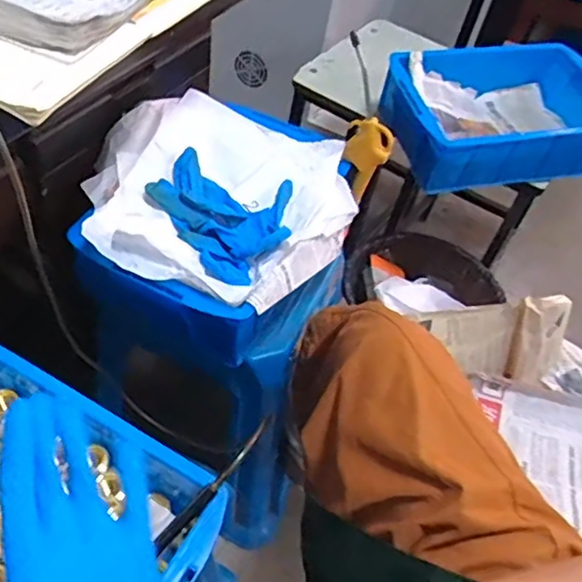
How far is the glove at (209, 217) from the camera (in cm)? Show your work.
Opposite edges: (183, 150), (273, 250)
Physical size: about 15.9 cm
Apparent size = sqrt((273 - 183)^2 + (250 - 150)^2) = 135 px
Focal length: about 620 px
Depth = focal length * physical size / apparent size = 620 * 15.9 / 135 = 73.0 cm
